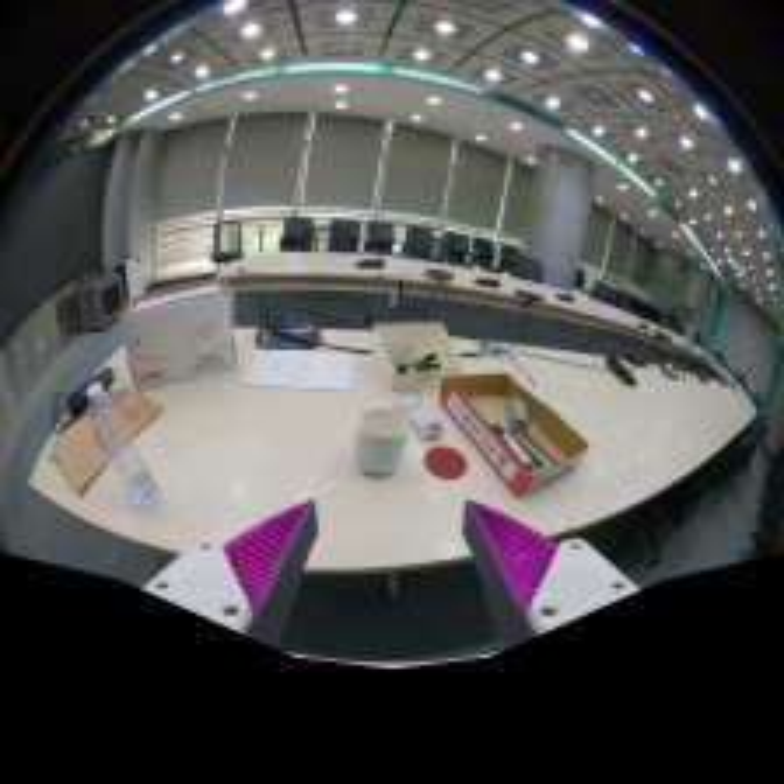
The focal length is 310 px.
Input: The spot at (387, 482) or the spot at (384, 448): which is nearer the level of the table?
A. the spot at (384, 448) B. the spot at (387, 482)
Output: B
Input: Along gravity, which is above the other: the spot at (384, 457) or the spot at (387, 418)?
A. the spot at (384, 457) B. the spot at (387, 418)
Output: B
